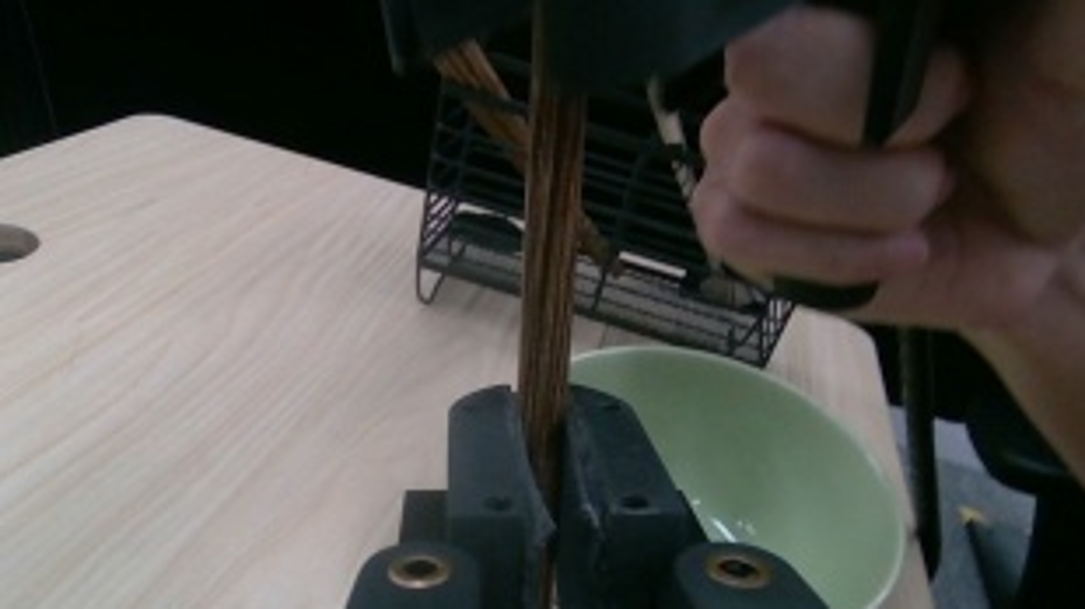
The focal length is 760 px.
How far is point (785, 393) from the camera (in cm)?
26.6
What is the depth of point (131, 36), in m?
1.279
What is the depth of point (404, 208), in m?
0.567
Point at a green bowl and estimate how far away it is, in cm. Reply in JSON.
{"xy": [785, 484], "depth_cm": 26.9}
